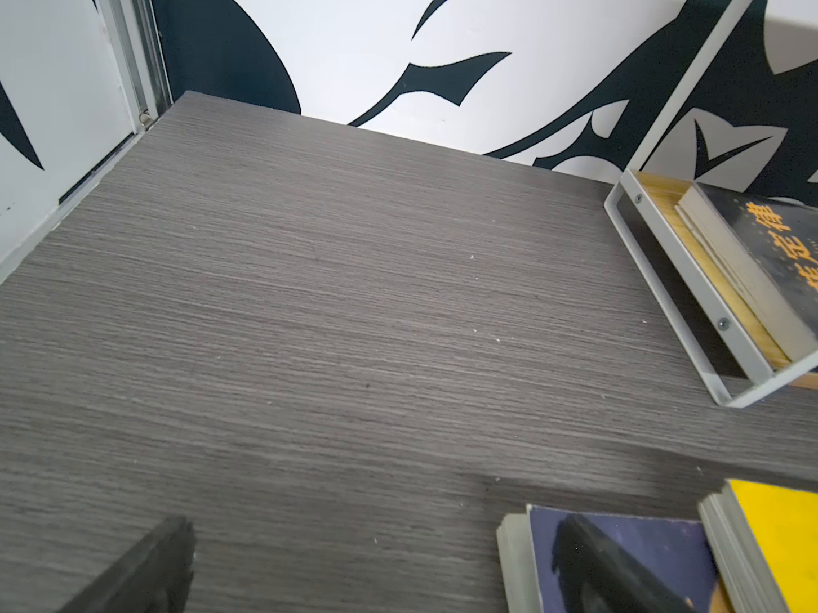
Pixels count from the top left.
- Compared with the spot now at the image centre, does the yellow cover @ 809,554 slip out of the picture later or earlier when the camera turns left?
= earlier
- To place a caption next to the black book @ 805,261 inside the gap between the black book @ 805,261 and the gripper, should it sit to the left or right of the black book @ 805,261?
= left
